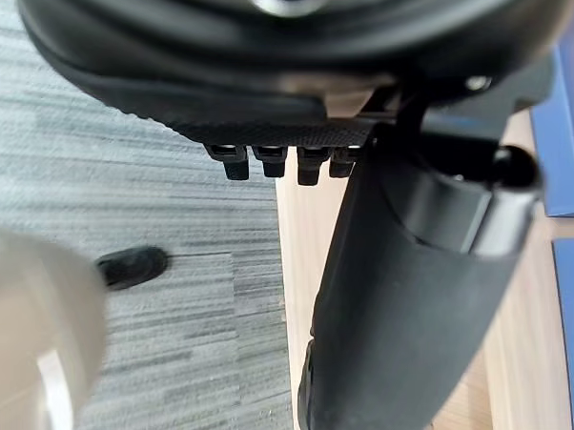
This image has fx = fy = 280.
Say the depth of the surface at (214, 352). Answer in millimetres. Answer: Roughly 580 mm.
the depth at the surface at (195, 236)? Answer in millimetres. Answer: Roughly 600 mm.
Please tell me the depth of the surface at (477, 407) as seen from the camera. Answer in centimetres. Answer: Roughly 24.8 cm.
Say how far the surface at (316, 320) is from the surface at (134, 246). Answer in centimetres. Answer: Roughly 56.5 cm.
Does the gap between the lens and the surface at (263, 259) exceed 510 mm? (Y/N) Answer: Y.
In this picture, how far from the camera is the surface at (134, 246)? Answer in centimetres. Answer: Roughly 55.0 cm.
